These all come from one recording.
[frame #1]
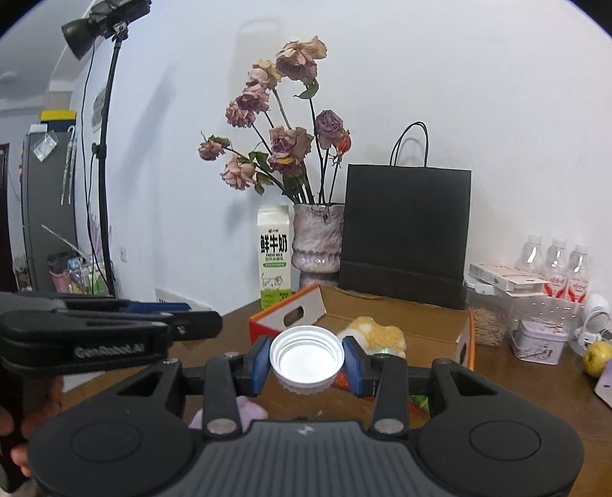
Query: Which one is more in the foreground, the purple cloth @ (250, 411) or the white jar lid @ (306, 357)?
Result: The white jar lid
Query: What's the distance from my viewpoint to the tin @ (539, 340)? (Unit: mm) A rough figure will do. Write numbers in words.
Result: Three hundred eighty millimetres
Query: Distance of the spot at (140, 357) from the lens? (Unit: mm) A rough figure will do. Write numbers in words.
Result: One hundred eight millimetres
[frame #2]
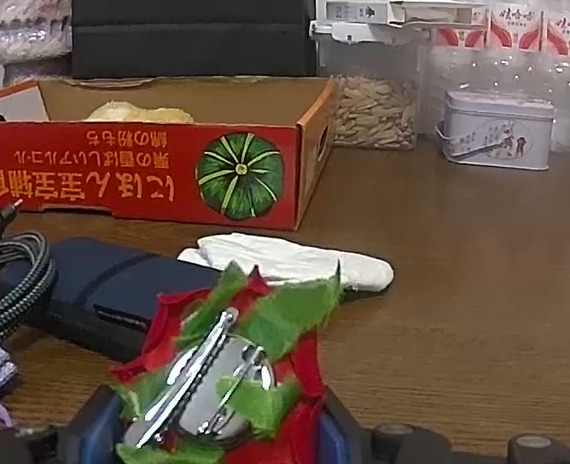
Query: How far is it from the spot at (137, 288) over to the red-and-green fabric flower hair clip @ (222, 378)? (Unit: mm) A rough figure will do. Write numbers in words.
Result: One hundred fifty-one millimetres
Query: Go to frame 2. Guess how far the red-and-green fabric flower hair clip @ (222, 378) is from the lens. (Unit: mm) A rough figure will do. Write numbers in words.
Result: One hundred thirty-three millimetres
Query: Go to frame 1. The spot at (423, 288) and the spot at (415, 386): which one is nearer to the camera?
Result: The spot at (415, 386)
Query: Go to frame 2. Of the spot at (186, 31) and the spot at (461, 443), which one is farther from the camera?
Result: The spot at (186, 31)
